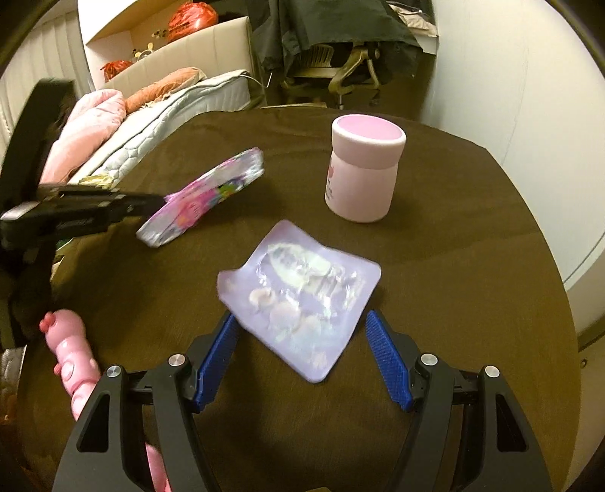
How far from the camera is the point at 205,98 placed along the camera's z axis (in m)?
0.643

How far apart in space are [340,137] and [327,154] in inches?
4.00

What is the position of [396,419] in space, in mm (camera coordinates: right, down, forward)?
(46, 82, 88)

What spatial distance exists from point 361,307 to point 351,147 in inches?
3.62

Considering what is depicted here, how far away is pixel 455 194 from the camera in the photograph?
19.3cm

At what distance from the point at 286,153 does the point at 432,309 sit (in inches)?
7.79

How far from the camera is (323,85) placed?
0.888 m

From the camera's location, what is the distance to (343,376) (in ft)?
0.344

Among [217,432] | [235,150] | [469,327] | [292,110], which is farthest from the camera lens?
[292,110]

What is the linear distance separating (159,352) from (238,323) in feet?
0.180

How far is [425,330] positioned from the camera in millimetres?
117

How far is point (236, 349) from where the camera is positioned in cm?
11.4

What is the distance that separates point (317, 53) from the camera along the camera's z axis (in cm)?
71.1

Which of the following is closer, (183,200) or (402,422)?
(402,422)

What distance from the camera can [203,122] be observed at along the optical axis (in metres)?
0.317

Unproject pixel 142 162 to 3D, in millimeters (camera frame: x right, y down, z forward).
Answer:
(-228, -130, 254)

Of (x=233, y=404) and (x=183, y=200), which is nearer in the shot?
(x=233, y=404)

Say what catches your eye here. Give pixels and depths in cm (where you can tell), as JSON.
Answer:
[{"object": "pale lilac plastic blister pack", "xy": [303, 288], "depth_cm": 13.0}, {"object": "pink toy", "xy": [72, 360]}, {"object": "pink lidded jar", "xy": [363, 174], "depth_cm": 13.8}]
